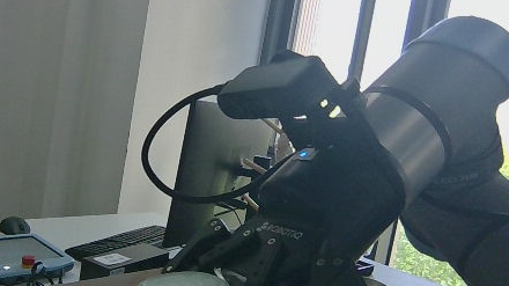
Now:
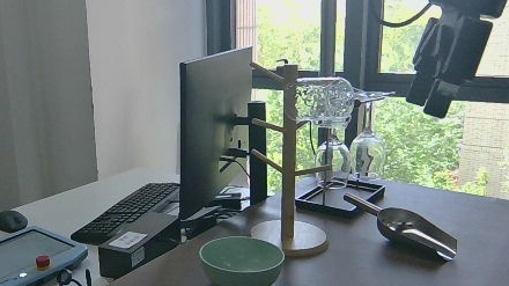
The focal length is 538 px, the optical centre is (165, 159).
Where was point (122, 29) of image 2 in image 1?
[169, 86]
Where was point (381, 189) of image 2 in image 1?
[368, 267]
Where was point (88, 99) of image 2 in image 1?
[124, 142]
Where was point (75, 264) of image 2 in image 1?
[58, 272]
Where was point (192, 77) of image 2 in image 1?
[201, 119]
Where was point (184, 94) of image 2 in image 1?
[187, 129]
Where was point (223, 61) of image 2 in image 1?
hidden
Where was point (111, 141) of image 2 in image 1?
[137, 188]
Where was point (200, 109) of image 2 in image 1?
[202, 148]
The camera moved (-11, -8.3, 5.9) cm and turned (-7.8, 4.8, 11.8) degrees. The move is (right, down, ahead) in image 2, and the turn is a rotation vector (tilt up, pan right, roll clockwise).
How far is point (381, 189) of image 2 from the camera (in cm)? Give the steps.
Same point in image 1: (368, 267)
Lens distortion: small
Without the rotation = (368, 267) rotated by (7.8, -4.8, -11.8) degrees = (326, 154)
Parallax in x = 326 - 381 = -55 px
Pixels from centre = 326 - 165 = 161 px
Depth = (focal length * move right - pixels from centre * move ahead) / parallax = (538 * (-11) - 161 * 5.9) / (-55) = (-5918 - 949.9) / (-55) = -6867.9 / (-55) = 124.9 cm
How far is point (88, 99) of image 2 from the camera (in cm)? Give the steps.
Same point in image 1: (124, 142)
Lens distortion: small
Without the rotation = (124, 142) rotated by (7.8, -4.8, -11.8) degrees = (67, 82)
Parallax in x = 67 - 88 = -21 px
Pixels from centre = 67 - 165 = -98 px
Depth = (focal length * move right - pixels from centre * move ahead) / parallax = (538 * (-11) - (-98) * 5.9) / (-21) = (-5918 - (-578.2)) / (-21) = -5339.8 / (-21) = 254.3 cm
